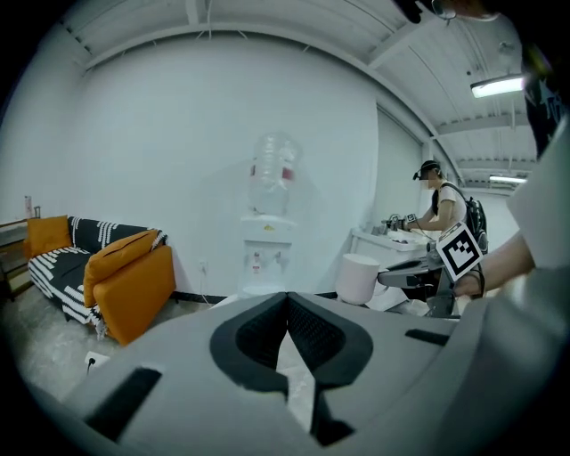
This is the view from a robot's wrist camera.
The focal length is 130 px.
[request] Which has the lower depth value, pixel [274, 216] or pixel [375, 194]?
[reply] Pixel [274, 216].
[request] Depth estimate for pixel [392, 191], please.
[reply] 147.5 centimetres.
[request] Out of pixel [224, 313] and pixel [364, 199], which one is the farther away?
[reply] Pixel [364, 199].
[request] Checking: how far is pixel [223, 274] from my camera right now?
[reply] 102.2 centimetres.
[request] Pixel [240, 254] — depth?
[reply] 66.8 centimetres.
